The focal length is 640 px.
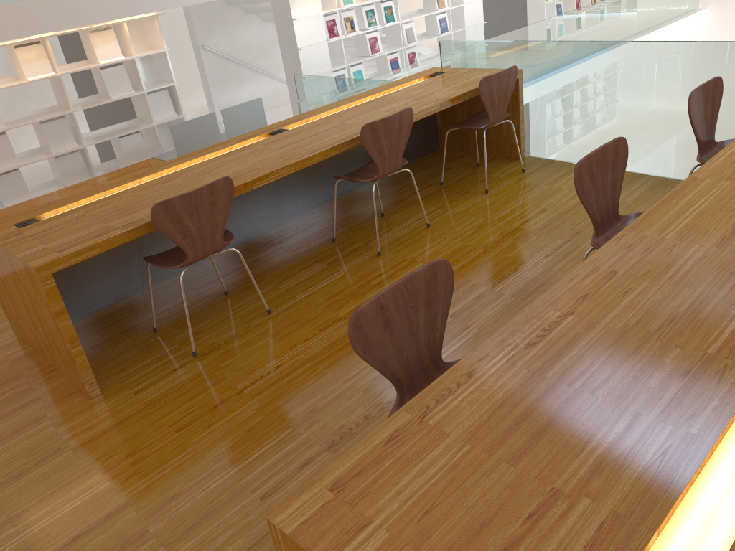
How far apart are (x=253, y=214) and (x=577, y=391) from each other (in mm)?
2821

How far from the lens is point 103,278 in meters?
3.24

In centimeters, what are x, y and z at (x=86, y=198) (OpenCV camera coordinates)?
(-132, -36, 298)

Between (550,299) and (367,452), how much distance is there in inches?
26.2

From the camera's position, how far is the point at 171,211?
251 centimetres

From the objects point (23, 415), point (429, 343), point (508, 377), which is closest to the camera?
point (508, 377)

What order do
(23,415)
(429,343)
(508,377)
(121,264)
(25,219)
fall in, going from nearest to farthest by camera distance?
1. (508,377)
2. (429,343)
3. (23,415)
4. (25,219)
5. (121,264)

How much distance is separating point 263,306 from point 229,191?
0.63 metres

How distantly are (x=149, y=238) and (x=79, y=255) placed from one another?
98 centimetres

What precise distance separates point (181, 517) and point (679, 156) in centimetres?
323

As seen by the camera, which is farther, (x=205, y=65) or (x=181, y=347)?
(x=205, y=65)

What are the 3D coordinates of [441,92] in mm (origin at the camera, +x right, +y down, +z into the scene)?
(450, -1122, 3895)

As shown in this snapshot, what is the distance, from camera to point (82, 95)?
7878 mm

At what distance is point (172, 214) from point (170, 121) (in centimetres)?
480

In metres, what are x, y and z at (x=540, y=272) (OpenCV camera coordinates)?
(0.80, -0.01, 2.96)

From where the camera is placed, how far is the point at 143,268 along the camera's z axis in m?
3.39

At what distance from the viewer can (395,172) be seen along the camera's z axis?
343 cm

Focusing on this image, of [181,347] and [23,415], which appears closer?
[23,415]

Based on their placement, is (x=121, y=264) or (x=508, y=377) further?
(x=121, y=264)

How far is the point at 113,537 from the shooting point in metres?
1.91

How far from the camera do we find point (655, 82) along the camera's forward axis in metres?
3.57

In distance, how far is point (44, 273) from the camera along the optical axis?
233 centimetres

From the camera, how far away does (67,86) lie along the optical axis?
9.67m
